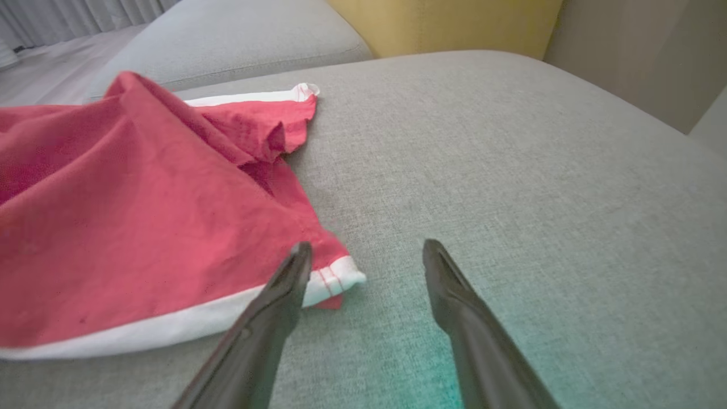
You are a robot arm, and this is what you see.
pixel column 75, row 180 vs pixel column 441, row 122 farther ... pixel column 441, row 122
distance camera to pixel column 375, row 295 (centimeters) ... 12.8
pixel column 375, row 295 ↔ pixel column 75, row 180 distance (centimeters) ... 13.7
